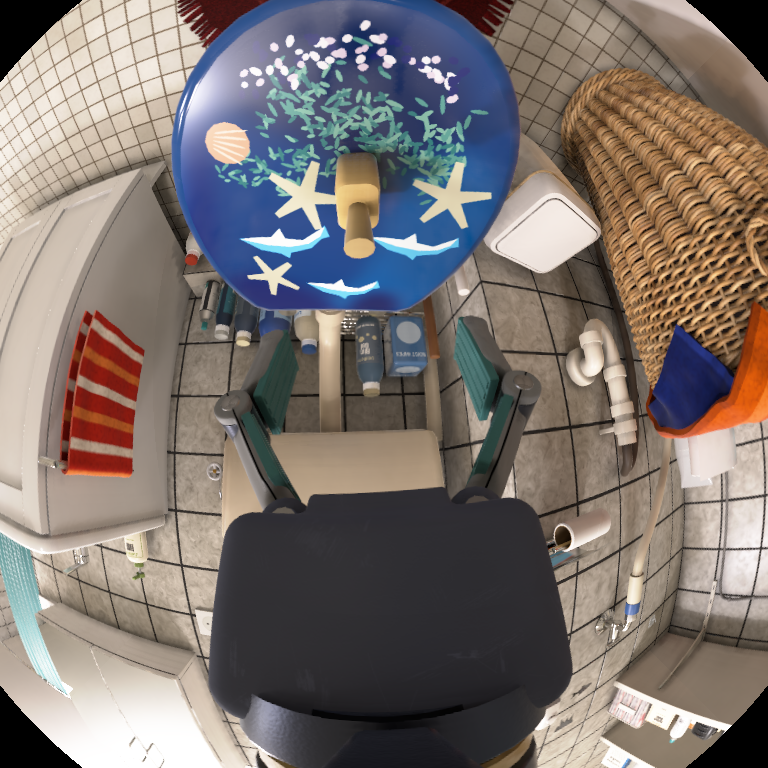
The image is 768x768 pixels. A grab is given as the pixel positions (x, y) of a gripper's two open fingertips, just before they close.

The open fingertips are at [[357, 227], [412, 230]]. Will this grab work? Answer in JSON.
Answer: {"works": false, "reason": "finger_hits_object"}

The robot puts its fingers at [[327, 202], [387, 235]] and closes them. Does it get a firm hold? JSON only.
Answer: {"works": true}

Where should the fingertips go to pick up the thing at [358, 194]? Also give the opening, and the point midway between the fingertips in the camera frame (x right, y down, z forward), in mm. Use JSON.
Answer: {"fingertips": [[331, 220], [387, 217]], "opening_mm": 42, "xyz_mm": [-18, -124, 196]}

